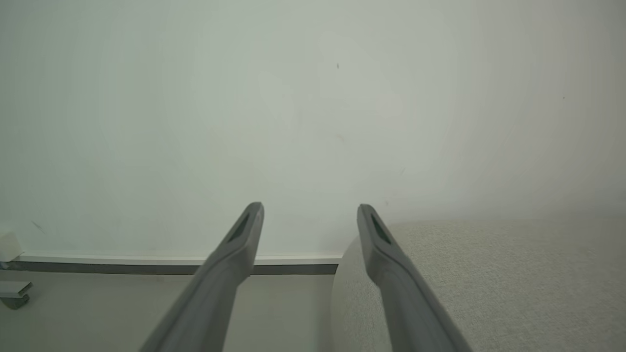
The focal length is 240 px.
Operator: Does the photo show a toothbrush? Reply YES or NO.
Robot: NO
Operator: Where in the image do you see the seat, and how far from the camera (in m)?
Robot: [489, 283], 0.266 meters
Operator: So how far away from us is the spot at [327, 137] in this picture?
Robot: About 0.575 meters
